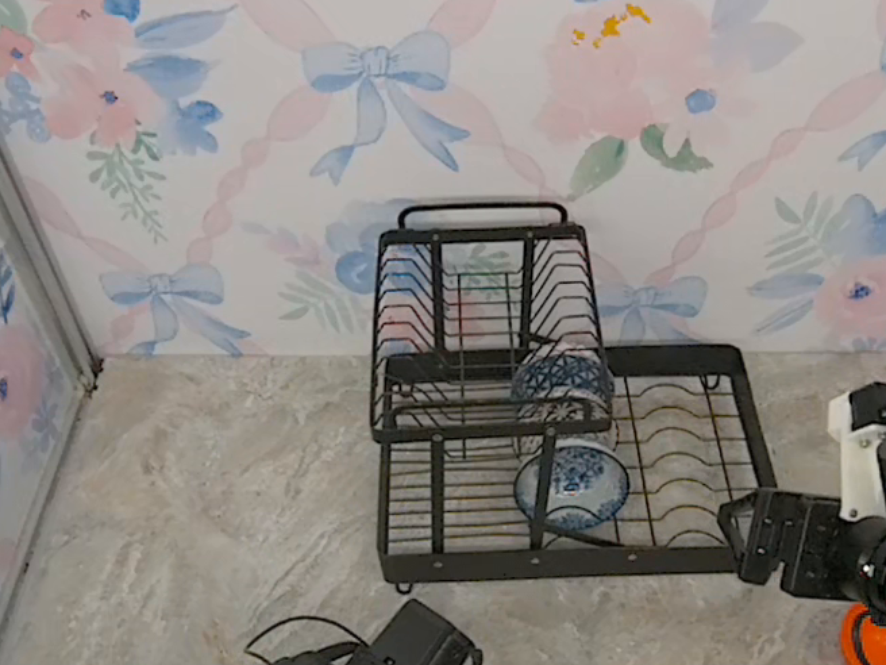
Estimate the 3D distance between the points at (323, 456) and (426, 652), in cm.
50.3
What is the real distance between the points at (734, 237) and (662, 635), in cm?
45.3
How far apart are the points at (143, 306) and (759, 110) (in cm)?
73.3
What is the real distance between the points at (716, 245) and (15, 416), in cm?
80.6
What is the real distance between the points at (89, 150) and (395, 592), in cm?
55.0
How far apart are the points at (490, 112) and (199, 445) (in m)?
0.490
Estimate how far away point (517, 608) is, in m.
1.015
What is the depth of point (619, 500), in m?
1.044
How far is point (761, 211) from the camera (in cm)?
109.5
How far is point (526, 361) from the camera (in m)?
1.104
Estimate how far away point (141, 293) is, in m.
1.184
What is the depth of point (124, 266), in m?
1.151
